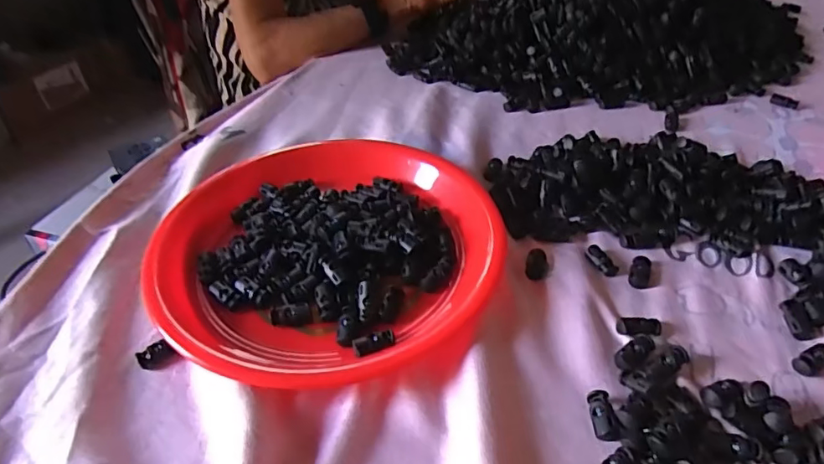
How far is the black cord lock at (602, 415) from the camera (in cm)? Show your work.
Edge pixels: (597, 389), (611, 441)
Actual span: about 3.1 cm
Apparent span = sqrt((611 - 597)^2 + (441 - 389)^2) = 54 px
Focal length: about 530 px
Depth = focal length * actual span / apparent span = 530 * 3.1 / 54 = 30.4 cm
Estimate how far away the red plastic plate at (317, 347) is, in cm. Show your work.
Edge pixels: (151, 320), (496, 205)
Actual span: about 28.0 cm
Apparent span = sqrt((496 - 151)^2 + (320 - 205)^2) = 364 px
Depth = focal length * actual span / apparent span = 530 * 28.0 / 364 = 40.8 cm
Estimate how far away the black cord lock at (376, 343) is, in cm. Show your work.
Edge pixels: (353, 350), (394, 335)
Actual span: about 2.8 cm
Apparent span = sqrt((394 - 353)^2 + (350 - 335)^2) = 44 px
Depth = focal length * actual span / apparent span = 530 * 2.8 / 44 = 33.7 cm
